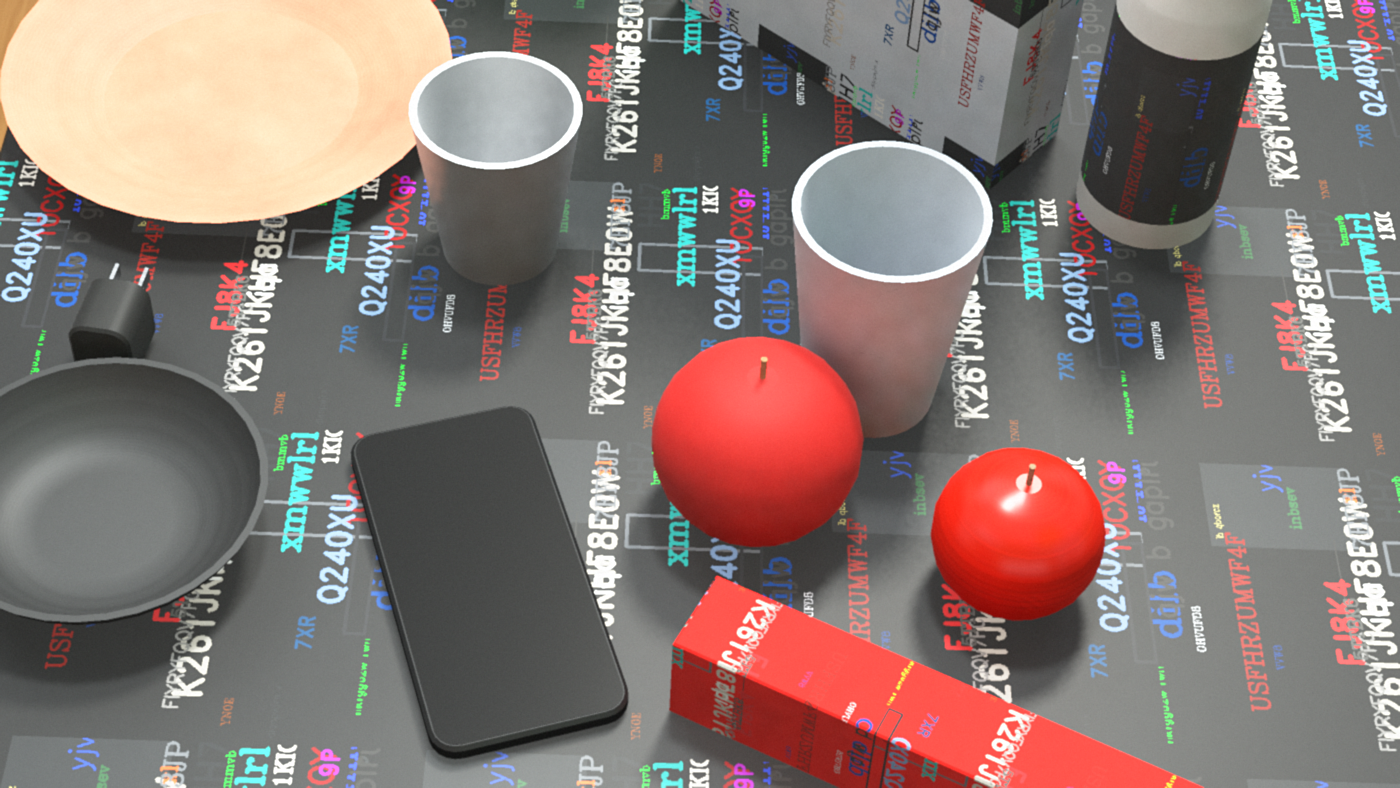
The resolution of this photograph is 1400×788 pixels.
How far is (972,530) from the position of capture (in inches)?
36.61

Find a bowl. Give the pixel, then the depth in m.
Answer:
[120, 488], 0.987 m

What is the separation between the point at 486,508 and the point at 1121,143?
31.9cm

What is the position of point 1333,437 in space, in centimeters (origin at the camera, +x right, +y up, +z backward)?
(26.5, -1.8, -103.5)

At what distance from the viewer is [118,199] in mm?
1073

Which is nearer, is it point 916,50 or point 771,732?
point 771,732

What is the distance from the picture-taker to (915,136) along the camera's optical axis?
1139mm

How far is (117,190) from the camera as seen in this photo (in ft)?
3.546

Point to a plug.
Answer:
(113, 319)

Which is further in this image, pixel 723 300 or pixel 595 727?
pixel 723 300

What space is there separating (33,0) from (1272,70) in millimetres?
1454

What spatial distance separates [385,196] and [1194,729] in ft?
1.403

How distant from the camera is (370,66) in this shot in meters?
1.154

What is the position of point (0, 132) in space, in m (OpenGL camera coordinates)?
(-0.619, 0.232, -2.193)

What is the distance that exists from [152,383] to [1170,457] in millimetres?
417

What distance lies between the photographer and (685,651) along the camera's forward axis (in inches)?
35.38

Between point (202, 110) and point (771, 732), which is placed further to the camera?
point (202, 110)

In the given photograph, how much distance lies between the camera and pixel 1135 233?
1.099 meters

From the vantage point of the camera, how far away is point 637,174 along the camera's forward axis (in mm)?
1123
